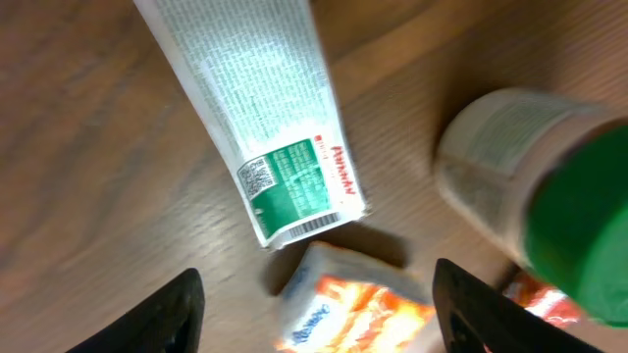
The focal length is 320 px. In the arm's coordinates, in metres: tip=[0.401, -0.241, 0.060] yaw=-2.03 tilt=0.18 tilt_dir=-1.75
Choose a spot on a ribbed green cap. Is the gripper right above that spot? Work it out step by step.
Ribbed green cap: pixel (576, 231)
Spot straight below the gripper: (287, 197)
Gap right in the picture ≈ 0.082 m
Gap up in the picture ≈ 0.016 m, after correcting for the viewing angle (in raw pixels, the point is below the landing spot)
Picture right, in the arm's axes = (cos(yaw), sin(yaw)) = (cos(-2.03), sin(-2.03)) = (-0.443, -0.896)
Picture up, in the arm's axes = (-sin(yaw), cos(yaw)) = (0.896, -0.443)
Move = gap right × picture right + gap up × picture up = 0.082 × (-0.443, -0.896) + 0.016 × (0.896, -0.443) = (-0.022, -0.081) m
New position = tip + move = (0.401, -0.241) + (-0.022, -0.081) = (0.379, -0.322) m
Distance to move = √((-0.022)² + (-0.081)²) = 0.084 m
Lined up (within 0.02 m)? 0.084 ≥ 0.02, so no
